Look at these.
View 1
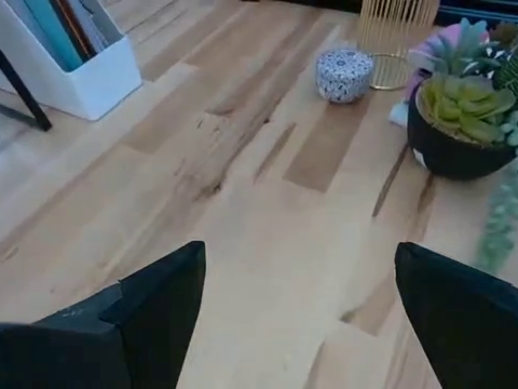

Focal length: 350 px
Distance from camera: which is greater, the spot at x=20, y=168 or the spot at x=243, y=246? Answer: spot at x=20, y=168
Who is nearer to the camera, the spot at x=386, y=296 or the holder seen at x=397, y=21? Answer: spot at x=386, y=296
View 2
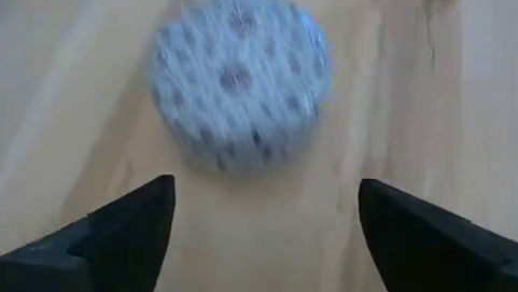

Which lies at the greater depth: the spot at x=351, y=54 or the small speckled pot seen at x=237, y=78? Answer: spot at x=351, y=54
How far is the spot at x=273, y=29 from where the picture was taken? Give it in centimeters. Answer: 13.0
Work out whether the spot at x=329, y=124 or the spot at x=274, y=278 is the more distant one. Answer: spot at x=329, y=124
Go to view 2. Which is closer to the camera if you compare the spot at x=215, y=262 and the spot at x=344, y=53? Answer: spot at x=215, y=262
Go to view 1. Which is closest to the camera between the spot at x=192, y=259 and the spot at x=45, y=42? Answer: spot at x=192, y=259
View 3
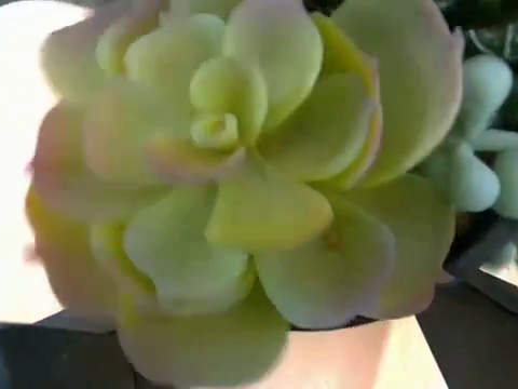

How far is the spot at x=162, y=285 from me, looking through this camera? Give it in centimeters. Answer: 6.3
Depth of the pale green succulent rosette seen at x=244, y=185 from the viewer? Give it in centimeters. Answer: 6.3
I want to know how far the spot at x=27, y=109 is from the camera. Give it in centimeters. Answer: 35.4
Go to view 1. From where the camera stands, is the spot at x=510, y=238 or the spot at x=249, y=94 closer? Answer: spot at x=510, y=238
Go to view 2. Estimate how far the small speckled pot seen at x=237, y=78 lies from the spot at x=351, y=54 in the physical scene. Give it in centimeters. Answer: 7.4
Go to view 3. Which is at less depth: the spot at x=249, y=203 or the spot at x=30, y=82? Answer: spot at x=249, y=203
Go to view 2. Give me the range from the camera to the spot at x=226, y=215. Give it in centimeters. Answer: 13.9
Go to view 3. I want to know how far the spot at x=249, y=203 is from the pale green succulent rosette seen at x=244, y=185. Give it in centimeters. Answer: 0.3
